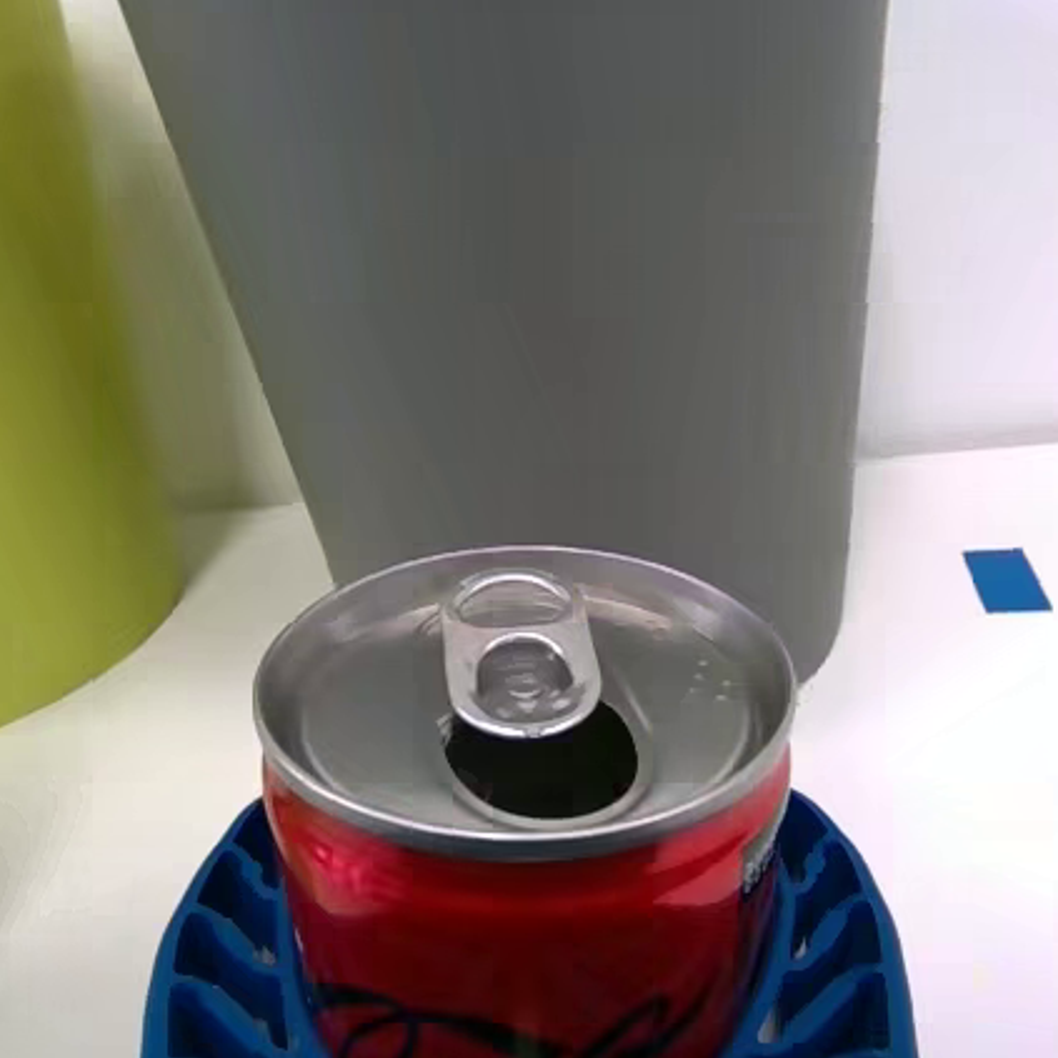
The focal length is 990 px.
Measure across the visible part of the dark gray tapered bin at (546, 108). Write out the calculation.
Real size: about 16.9 cm
Edge pixels: (164, 111), (872, 177)
Size in the image = sqrt((872 - 164)^2 + (177 - 111)^2) = 711 px
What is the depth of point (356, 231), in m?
0.206
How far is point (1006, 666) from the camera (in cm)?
27.2
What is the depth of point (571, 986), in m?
0.095
